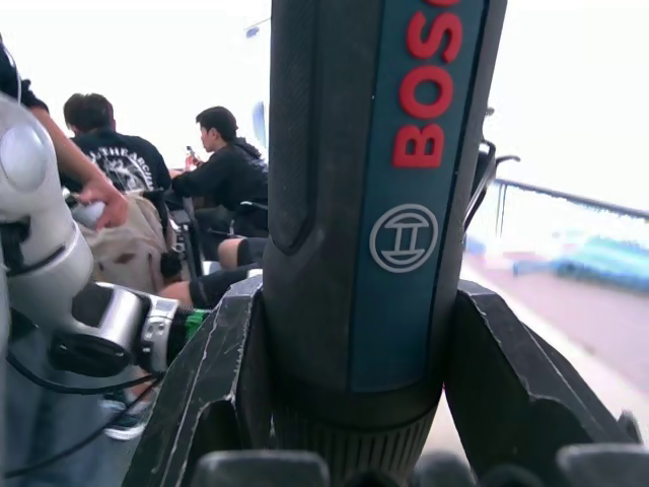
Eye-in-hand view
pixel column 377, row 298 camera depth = 0.065 m
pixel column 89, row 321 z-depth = 0.335 m
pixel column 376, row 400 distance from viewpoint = 0.074 m
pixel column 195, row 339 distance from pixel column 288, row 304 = 0.016 m
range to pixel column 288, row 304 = 0.069 m
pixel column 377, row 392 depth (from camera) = 0.073 m
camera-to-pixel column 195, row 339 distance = 0.066 m
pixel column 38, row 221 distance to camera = 0.288 m
